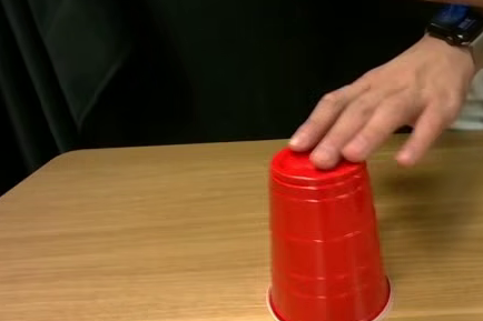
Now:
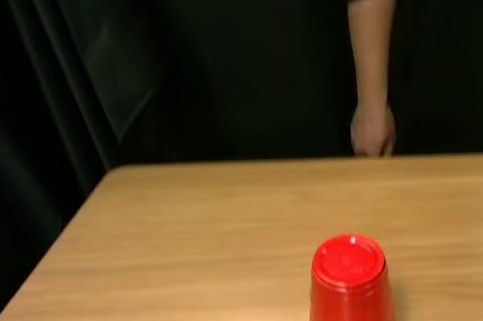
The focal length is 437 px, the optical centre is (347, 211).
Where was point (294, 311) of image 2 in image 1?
[256, 273]
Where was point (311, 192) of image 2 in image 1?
hidden
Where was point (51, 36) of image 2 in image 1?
[6, 3]
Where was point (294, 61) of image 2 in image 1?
[272, 36]
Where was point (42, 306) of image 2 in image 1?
out of view
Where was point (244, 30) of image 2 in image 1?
[218, 1]
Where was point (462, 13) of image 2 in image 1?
out of view
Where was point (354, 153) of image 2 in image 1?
hidden
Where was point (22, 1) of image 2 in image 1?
out of view
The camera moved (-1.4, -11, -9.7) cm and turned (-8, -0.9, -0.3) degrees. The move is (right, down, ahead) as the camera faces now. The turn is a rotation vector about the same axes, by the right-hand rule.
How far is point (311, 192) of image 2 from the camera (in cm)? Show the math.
In image 1: hidden, so can't triangulate
Depth by eye ~ 62.9 cm
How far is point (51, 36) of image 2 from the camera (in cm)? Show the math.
In image 1: (6, 3)
Lens distortion: too large to triangulate
Depth by eye ~ 68.1 cm
